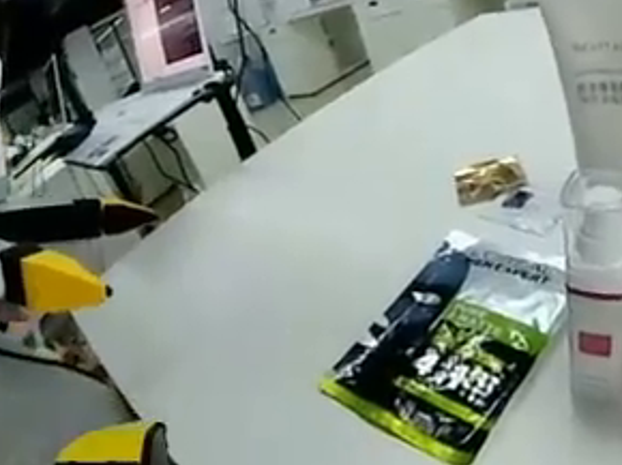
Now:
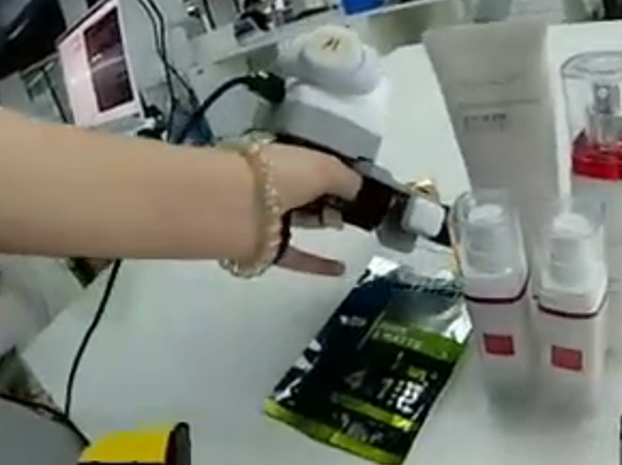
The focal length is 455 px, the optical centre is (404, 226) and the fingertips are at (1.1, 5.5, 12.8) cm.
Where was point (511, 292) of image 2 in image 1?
[620, 288]
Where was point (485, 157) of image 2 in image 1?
[599, 132]
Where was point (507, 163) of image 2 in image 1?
out of view
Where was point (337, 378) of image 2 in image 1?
[405, 360]
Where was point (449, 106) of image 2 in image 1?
[561, 70]
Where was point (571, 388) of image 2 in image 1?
out of view
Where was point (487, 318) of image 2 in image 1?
[587, 314]
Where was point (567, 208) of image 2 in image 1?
out of view
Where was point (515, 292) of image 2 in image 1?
out of view
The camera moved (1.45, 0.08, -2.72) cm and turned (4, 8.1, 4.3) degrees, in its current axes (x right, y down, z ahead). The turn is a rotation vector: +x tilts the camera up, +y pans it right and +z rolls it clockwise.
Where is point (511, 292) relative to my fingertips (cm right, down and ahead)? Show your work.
Same point in image 1: (620, 288)
Lens distortion: too large to triangulate
Depth by eye ≈ 19.5 cm
Right of the camera = (x − centre x) × depth ÷ focal length = (511 − 404) × 19.5 ÷ 455 = 4.6 cm
Down from the camera = (y − centre y) × depth ÷ focal length = (292 − 226) × 19.5 ÷ 455 = 2.8 cm
Offset = (right, down, depth) − fingertips = (4.6, 2.8, 19.5) − (1.1, 5.5, 12.8) = (3.5, -2.7, 6.7) cm
Between the fingers? no
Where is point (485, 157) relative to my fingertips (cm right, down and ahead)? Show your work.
Same point in image 1: (599, 132)
Lens distortion: too large to triangulate
Depth by eye ≈ 22.3 cm
Right of the camera ≈ 4.1 cm
Down from the camera ≈ -3.5 cm
Offset = (right, down, depth) − fingertips = (4.1, -3.5, 22.3) − (1.1, 5.5, 12.8) = (3.0, -9.0, 9.5) cm
Between the fingers? no
